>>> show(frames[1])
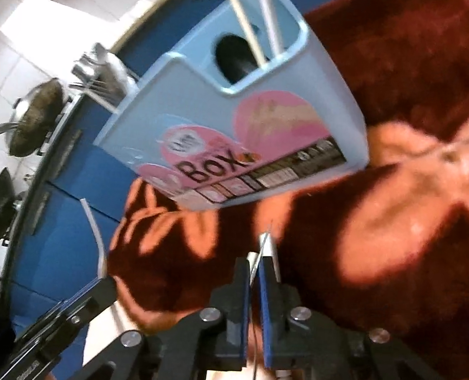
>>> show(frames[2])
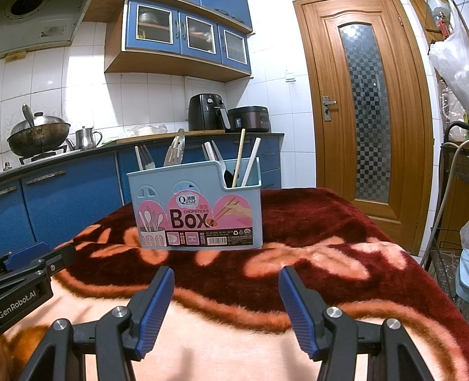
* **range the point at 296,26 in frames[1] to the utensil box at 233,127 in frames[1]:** 7.1 centimeters.
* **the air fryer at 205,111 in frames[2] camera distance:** 129.9 centimeters.
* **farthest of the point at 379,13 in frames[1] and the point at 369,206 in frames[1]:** The point at 379,13 in frames[1].
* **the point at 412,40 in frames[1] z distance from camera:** 15.3 centimeters.
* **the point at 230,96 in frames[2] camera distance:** 183.2 centimeters.
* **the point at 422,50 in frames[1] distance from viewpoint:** 14.1 centimeters.
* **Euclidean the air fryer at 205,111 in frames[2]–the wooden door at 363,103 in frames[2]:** 104.3 centimeters.
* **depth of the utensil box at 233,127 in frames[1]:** 14.2 centimeters.
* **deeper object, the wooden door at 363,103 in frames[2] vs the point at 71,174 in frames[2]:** The wooden door at 363,103 in frames[2].
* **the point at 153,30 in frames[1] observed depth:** 60.0 centimeters.
